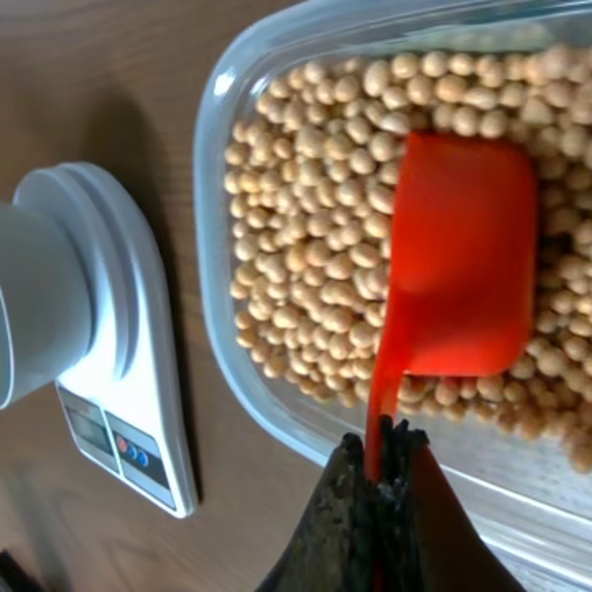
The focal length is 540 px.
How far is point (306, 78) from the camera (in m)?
0.138
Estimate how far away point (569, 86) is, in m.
0.113
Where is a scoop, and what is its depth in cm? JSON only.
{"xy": [459, 311], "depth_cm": 11.3}
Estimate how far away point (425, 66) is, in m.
0.121
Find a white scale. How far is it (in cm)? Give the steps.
Pixel: (119, 387)
Edge pixels: (71, 162), (149, 499)
Size in the image = sqrt((149 - 71)^2 + (499 - 162)^2) = 346 px
Real size ≈ 22.1 cm
Depth = focal length * real size / size in the image = 540 * 22.1 / 346 = 34.5 cm
